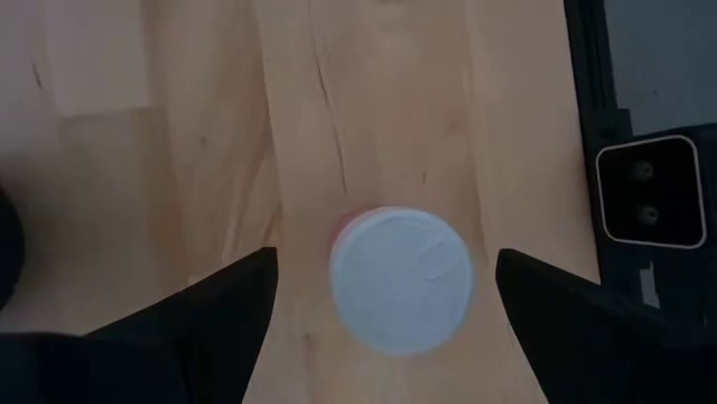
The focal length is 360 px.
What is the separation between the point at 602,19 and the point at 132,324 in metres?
0.232

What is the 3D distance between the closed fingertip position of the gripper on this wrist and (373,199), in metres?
0.066

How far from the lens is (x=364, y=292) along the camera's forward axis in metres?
0.093

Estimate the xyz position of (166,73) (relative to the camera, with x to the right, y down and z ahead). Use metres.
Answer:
(-0.089, -0.060, 0.164)

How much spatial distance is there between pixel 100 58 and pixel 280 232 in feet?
0.369

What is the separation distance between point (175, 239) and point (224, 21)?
0.102 metres

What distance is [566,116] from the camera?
18.0 centimetres

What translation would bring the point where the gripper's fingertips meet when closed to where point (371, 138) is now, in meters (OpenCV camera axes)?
(-0.005, -0.050, 0.062)

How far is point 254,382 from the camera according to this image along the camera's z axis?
0.544 feet

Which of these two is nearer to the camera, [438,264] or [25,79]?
[438,264]

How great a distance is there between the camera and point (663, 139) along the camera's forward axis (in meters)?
0.137

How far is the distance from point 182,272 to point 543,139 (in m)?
0.184

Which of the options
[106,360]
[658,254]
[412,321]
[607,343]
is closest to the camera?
[106,360]

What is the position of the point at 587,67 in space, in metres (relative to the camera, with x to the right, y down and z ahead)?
(0.115, -0.069, 0.182)

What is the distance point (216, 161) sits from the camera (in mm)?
165

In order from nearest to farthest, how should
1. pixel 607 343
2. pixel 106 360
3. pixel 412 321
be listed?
1. pixel 106 360
2. pixel 607 343
3. pixel 412 321

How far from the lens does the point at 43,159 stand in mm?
159

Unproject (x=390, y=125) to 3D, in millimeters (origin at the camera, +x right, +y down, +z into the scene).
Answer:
(14, -38, 172)

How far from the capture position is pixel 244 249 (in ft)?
0.544

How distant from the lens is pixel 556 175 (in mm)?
180

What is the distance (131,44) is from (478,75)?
0.533ft

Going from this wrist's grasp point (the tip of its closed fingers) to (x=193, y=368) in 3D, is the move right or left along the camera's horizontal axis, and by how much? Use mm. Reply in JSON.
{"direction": "left", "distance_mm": 39}

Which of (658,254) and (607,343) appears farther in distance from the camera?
(658,254)

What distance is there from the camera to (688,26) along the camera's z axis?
18.7cm

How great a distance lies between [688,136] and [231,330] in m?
0.162

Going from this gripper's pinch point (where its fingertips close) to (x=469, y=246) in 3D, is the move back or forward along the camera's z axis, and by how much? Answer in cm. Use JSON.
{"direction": "forward", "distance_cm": 6.6}
